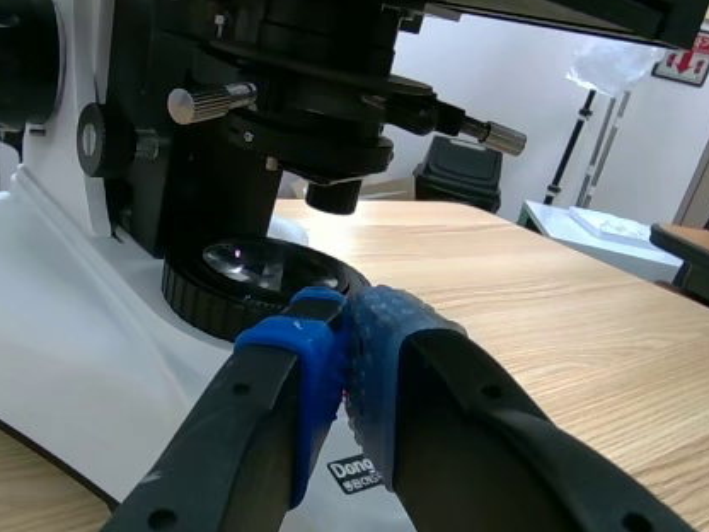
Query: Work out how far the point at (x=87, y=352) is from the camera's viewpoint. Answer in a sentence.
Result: Relative to the camera, the point at (x=87, y=352) sits at a depth of 18.5 cm.
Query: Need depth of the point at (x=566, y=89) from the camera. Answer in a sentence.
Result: From the viewpoint of this photo, the point at (x=566, y=89) is 229.7 cm away.
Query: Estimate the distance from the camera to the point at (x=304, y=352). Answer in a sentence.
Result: By my estimate, the point at (x=304, y=352) is 10.5 cm from the camera.
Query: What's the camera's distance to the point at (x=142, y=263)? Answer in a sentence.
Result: The camera sees the point at (x=142, y=263) at a depth of 21.5 cm.
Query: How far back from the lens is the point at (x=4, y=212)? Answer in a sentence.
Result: In camera coordinates, the point at (x=4, y=212) has a depth of 25.4 cm.
